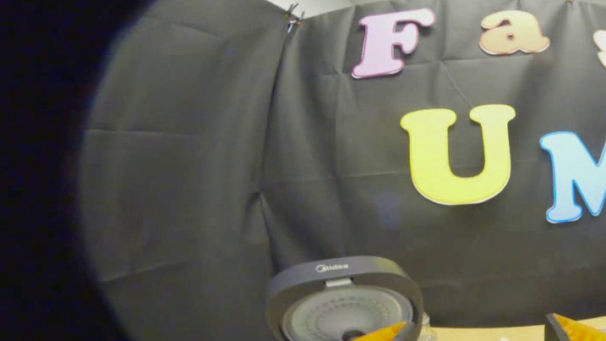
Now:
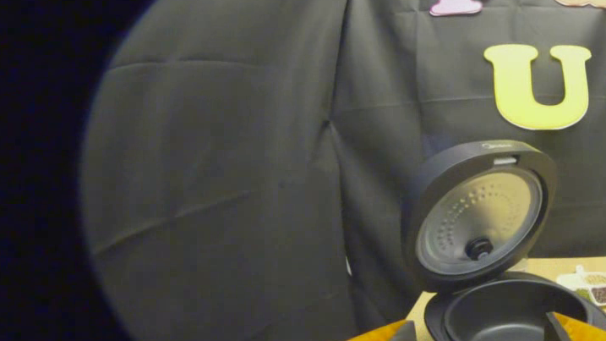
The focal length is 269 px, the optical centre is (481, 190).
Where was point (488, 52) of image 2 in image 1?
[404, 119]
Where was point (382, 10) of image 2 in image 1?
[308, 72]
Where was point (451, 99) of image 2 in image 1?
[367, 174]
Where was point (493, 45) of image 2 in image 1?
[410, 111]
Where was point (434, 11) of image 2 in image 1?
[355, 73]
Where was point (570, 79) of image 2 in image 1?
[490, 146]
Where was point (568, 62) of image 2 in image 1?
[489, 125]
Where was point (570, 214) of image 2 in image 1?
[499, 286]
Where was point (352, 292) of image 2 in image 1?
out of view
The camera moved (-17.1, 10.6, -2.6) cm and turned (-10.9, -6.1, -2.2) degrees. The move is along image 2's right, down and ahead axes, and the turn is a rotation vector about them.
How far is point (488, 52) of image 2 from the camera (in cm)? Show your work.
Match in image 1: (404, 119)
Lens distortion: too large to triangulate
Depth by eye: about 79.1 cm
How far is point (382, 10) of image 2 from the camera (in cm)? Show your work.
Match in image 1: (308, 72)
Lens distortion: too large to triangulate
Depth by eye: about 76.6 cm
